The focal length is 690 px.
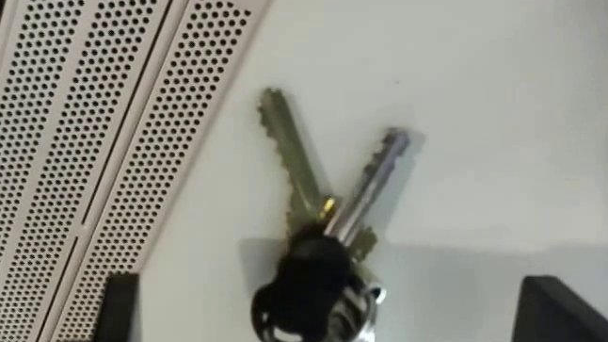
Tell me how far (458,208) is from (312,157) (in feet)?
0.12

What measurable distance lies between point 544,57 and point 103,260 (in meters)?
0.28

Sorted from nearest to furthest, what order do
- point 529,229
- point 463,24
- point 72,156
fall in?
point 463,24 → point 529,229 → point 72,156

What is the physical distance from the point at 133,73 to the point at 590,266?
22.0cm

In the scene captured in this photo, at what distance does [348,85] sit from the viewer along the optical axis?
16.1cm

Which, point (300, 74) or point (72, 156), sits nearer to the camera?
point (300, 74)

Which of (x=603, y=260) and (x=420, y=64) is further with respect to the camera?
(x=603, y=260)

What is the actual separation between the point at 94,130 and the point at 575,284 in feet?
0.78

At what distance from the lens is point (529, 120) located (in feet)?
0.54

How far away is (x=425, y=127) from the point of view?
0.541 feet

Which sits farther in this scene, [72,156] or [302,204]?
[72,156]

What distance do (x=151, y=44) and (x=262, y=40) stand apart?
17.6cm

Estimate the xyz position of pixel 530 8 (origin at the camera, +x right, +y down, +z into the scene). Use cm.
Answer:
(4.6, -3.3, 15.3)

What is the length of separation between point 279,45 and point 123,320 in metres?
0.07

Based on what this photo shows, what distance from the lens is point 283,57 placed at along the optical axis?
158mm

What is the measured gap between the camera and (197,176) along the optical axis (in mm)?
172

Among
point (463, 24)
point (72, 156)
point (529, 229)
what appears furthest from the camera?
point (72, 156)

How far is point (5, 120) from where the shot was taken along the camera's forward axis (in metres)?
0.34

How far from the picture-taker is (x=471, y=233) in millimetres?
177

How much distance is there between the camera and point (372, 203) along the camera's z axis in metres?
0.17

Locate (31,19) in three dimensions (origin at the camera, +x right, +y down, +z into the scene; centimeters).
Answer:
(-12.7, -7.1, 31.3)

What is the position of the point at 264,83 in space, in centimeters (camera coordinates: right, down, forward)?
(-0.9, -2.0, 16.1)

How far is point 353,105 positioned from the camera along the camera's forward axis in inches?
6.40
